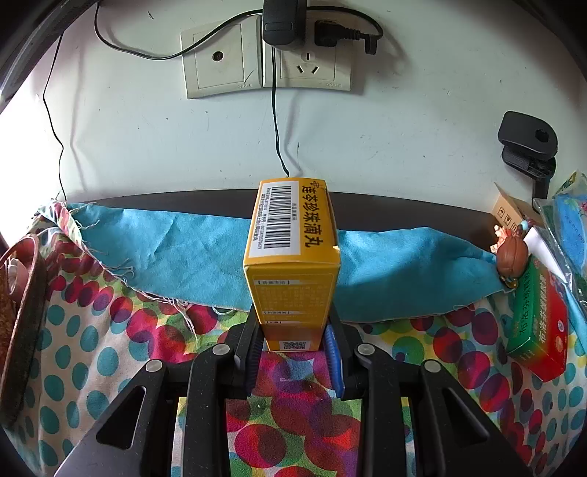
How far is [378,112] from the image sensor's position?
0.17 metres

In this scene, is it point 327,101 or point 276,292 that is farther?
point 327,101

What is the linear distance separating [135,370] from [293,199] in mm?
144

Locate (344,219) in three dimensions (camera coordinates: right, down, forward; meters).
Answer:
(0.048, -0.029, 0.206)

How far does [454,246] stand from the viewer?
0.495 feet

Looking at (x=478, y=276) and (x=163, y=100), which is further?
(x=163, y=100)

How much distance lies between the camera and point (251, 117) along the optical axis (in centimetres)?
18.9

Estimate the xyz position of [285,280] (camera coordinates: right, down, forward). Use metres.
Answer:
(-0.002, 0.009, 0.071)

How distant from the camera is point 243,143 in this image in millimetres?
210

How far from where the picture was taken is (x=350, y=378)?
0.225ft

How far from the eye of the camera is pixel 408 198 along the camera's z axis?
0.23 meters

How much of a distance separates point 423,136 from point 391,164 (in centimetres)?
4.7

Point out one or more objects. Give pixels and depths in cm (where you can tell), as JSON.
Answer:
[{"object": "brown figurine", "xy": [514, 257]}, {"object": "dotted cloth", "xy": [109, 341], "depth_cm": 11.7}, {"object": "teal cloth", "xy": [182, 257], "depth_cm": 17.3}, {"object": "yellow medicine box", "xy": [291, 257], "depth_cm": 6.7}]

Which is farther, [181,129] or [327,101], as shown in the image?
[181,129]

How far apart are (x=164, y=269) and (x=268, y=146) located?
15.3 centimetres

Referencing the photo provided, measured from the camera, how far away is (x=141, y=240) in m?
0.19

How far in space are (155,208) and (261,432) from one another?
9.86 inches

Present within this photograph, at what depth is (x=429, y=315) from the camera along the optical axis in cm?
12.8
